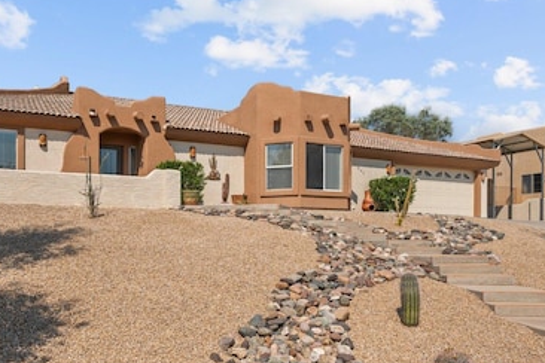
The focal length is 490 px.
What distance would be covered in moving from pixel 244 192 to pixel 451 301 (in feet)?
40.2

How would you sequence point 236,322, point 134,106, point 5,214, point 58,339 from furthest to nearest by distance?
1. point 134,106
2. point 5,214
3. point 236,322
4. point 58,339

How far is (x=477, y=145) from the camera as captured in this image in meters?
31.3

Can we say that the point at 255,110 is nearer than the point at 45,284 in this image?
No

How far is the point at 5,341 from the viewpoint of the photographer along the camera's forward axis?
5546mm

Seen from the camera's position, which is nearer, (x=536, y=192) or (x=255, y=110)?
(x=255, y=110)

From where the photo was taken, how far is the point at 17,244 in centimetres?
918

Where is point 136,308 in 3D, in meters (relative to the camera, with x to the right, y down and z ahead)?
(-2.02, 1.88, 6.96)

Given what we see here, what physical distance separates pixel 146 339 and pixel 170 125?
13333 mm

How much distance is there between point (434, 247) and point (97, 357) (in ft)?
30.6

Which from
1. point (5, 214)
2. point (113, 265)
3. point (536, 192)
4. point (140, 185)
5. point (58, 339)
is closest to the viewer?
point (58, 339)

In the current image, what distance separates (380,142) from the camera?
2555cm

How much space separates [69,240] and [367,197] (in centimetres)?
1509

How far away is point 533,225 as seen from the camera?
20.2 metres

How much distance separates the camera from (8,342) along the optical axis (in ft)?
18.1

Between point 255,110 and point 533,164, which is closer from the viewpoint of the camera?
point 255,110

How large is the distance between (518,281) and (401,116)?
41498 mm

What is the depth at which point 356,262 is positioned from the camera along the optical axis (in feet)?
34.7

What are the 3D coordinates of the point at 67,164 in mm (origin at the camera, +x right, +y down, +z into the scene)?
(-7254, -633, 16678)

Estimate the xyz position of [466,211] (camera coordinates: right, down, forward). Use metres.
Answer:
(9.80, 1.67, 27.25)

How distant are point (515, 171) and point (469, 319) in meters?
34.8

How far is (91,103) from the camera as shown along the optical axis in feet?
56.3

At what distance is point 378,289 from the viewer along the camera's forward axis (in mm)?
9218
